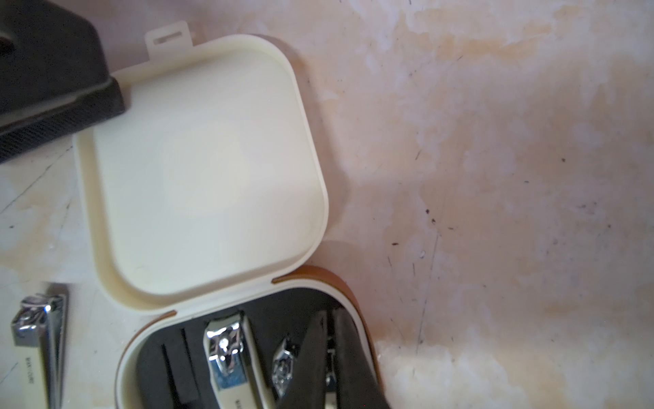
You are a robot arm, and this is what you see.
Query: Does the part of the black inner tray at (x=152, y=361) lie within pixel columns width / 2 to width?
Result: No.
Query: Which side of the photo is the silver metal nail clipper at (x=226, y=350) on, right or left?
Result: Left.
